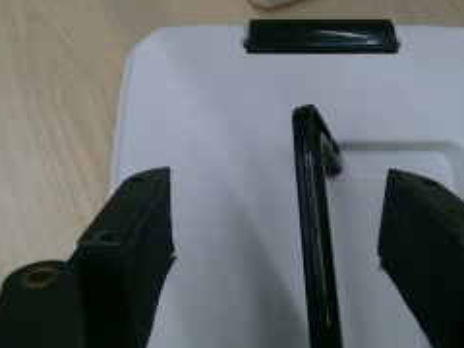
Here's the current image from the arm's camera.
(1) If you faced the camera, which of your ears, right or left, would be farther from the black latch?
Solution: right
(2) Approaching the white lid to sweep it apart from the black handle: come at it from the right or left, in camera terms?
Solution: right
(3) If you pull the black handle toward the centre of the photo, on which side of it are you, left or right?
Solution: left
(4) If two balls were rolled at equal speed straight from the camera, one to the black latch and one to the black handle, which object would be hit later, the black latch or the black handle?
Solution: the black latch
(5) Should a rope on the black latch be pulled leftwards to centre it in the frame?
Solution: yes
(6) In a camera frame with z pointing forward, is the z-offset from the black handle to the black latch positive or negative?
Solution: positive
